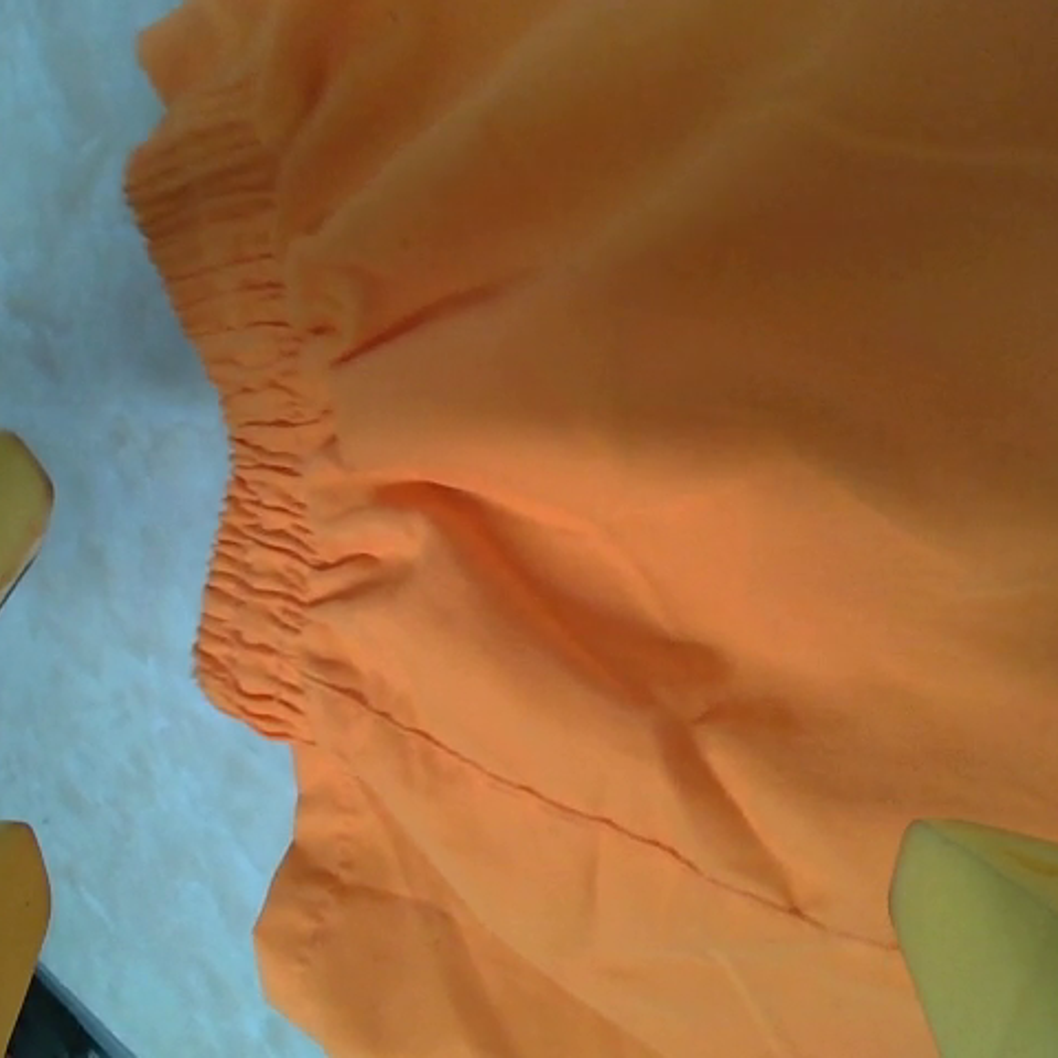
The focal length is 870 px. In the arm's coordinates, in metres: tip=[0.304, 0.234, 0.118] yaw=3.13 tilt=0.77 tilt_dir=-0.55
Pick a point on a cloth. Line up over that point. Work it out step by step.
Cloth: at (688, 364)
Spot straight below the gripper: (726, 719)
Offset right in the picture: about -0.004 m
Offset up in the picture: about 0.059 m
Picture right, in the arm's axes = (cos(yaw), sin(yaw)) = (cos(3.13), sin(3.13)) = (-1.000, 0.012)
Picture up, in the arm's axes = (-sin(yaw), cos(yaw)) = (-0.012, -1.000)
Move = offset right * picture right + offset up * picture up = -0.004 * (-1.000, 0.012) + 0.059 * (-0.012, -1.000) = (0.003, -0.059) m
New position = tip + move = (0.304, 0.234) + (0.003, -0.059) = (0.307, 0.175) m
Length of the move = sqrt(0.003^2 + (-0.059)^2) = 0.059 m
Lined up before moving (within 0.02 m)? 0.059 >= 0.02, so no
